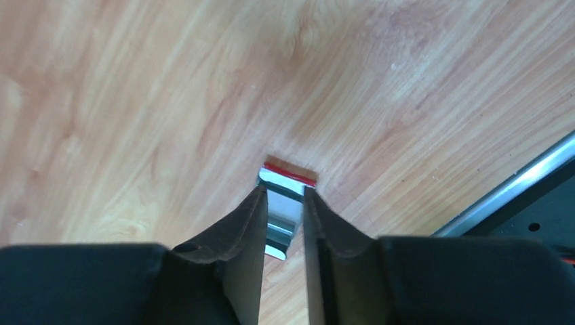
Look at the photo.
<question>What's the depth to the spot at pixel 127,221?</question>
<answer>9.4 in</answer>
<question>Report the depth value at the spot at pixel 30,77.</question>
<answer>7.9 in</answer>
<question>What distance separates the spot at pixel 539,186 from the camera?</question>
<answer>6.7 in</answer>
